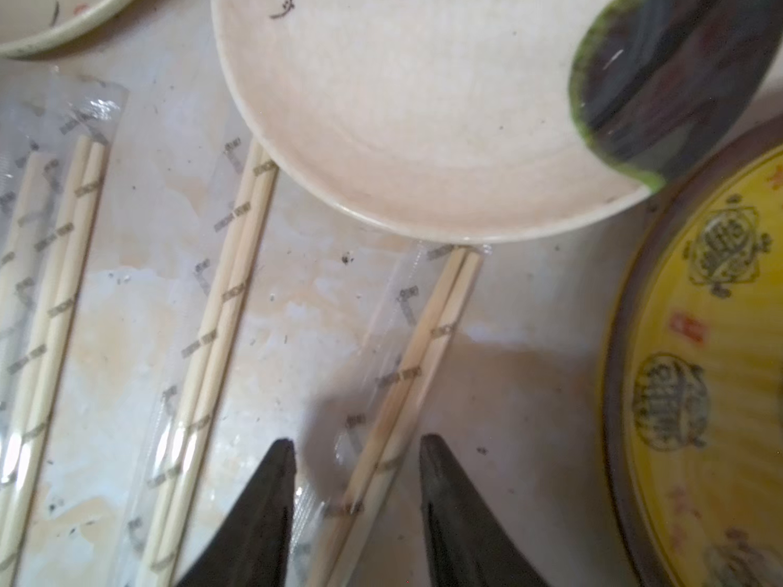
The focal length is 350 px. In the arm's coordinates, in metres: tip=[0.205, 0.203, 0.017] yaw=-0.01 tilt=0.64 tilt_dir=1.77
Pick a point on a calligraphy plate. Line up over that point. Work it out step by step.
Calligraphy plate: at (729, 378)
Where the gripper would land: (361, 453)
Error right in the image ≈ 0.096 m
Error up in the image ≈ 0.024 m
Image right, in the arm's axes = (cos(yaw), sin(yaw)) = (cos(-0.01), sin(-0.01)) = (1.000, -0.010)
Image up, in the arm's axes = (-sin(yaw), cos(yaw)) = (0.010, 1.000)
Move = error right × image right + error up × image up = 0.096 × (1.000, -0.010) + 0.024 × (0.010, 1.000) = (0.096, 0.023) m
New position = tip + move = (0.205, 0.203) + (0.096, 0.023) = (0.301, 0.226) m
Distance to move = √(0.096² + 0.023²) = 0.099 m
Lined up to begin with (within 0.02 m)? 0.099 ≥ 0.02, so no
